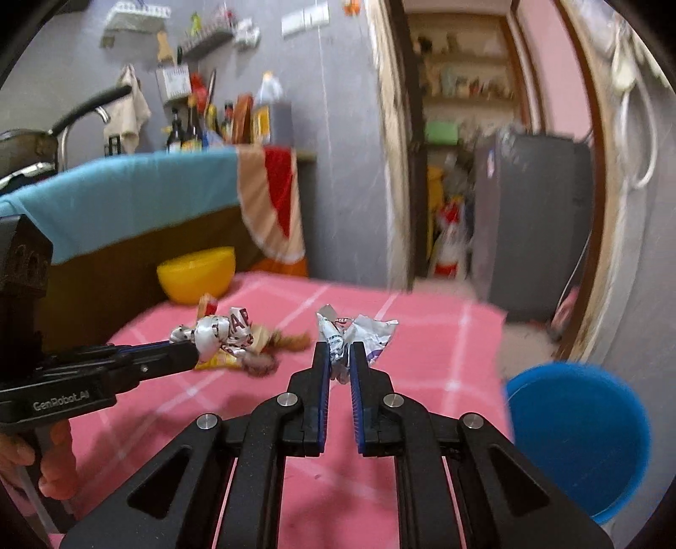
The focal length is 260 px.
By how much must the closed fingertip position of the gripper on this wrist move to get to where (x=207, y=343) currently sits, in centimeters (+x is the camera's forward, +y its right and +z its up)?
(1.6, -8.2, -0.3)

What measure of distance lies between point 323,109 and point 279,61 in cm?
26.4

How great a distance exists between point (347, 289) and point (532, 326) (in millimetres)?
1092

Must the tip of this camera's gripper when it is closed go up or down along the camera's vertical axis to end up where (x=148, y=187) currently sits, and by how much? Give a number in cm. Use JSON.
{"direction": "up", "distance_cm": 17.3}

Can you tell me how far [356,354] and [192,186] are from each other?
0.410 metres

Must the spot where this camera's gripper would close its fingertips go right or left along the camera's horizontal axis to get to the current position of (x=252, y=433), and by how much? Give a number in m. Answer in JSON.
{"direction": "left", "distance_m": 0.024}

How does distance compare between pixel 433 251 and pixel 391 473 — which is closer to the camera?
pixel 391 473

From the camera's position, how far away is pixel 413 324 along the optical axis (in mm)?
286

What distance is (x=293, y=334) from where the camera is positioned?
0.986 ft

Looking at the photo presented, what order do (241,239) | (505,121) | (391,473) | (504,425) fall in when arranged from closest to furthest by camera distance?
1. (391,473)
2. (504,425)
3. (241,239)
4. (505,121)

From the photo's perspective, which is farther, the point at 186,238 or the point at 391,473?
the point at 186,238

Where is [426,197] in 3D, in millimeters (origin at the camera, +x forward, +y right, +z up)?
(1386, 523, 488)

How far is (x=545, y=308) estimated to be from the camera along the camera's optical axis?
0.904 m

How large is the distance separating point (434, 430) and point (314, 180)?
766mm

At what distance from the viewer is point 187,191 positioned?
36.4 cm

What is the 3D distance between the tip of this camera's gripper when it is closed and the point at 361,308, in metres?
0.217

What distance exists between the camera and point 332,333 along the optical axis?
0.423 feet

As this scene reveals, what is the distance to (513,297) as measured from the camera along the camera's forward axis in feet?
3.153

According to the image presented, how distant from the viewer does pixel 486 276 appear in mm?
1060

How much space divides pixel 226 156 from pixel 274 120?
0.223 metres

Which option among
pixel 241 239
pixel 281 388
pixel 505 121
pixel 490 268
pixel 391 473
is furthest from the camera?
pixel 505 121

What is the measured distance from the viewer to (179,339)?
0.470ft

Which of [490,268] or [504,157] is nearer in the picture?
[504,157]

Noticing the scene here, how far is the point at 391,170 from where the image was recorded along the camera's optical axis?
2.134ft

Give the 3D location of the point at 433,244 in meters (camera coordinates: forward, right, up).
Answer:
(1.566, 0.625, 0.236)

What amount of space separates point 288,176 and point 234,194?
0.168m

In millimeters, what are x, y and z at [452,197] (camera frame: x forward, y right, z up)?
(1472, 741, 539)
